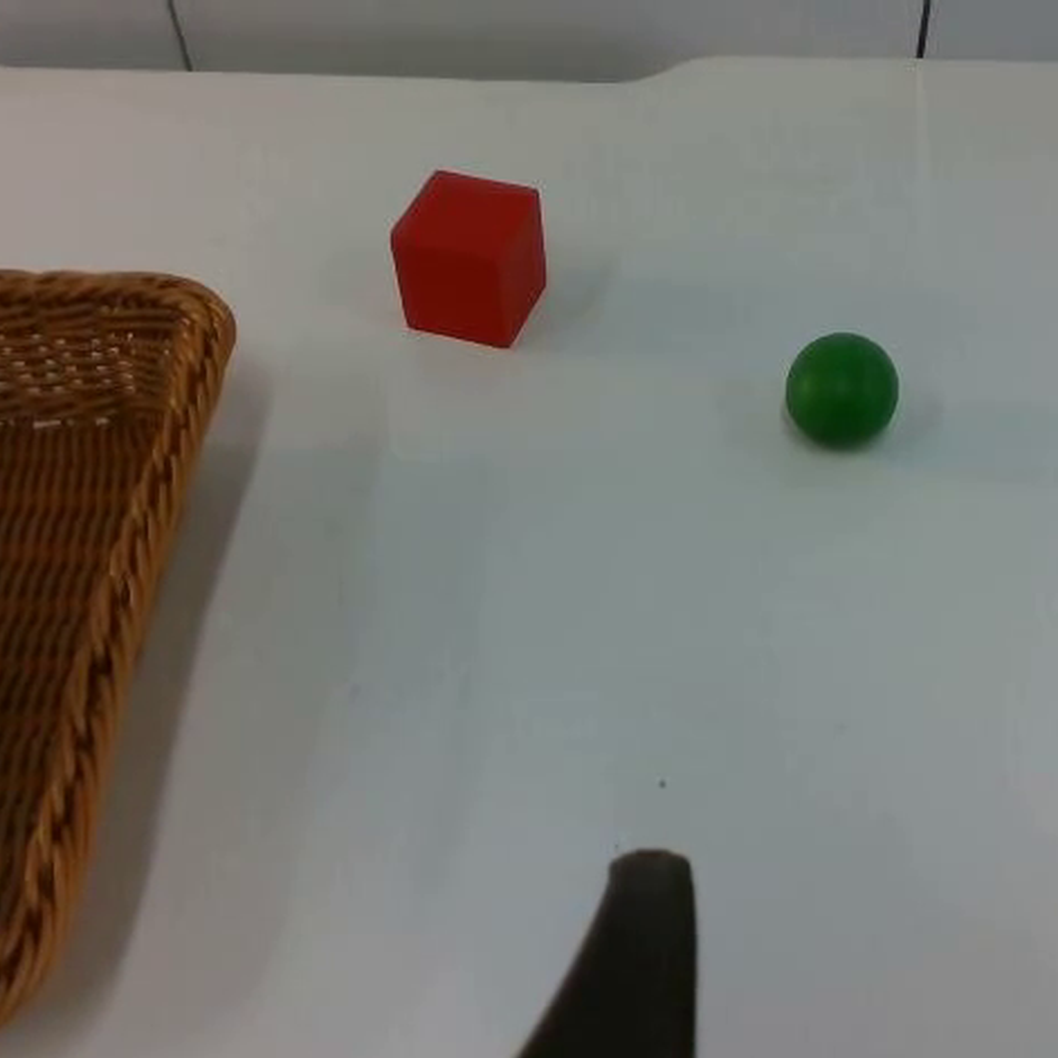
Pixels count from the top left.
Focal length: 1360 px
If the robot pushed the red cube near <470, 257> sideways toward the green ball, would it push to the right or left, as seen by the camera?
right
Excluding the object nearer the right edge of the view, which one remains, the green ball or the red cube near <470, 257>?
the red cube
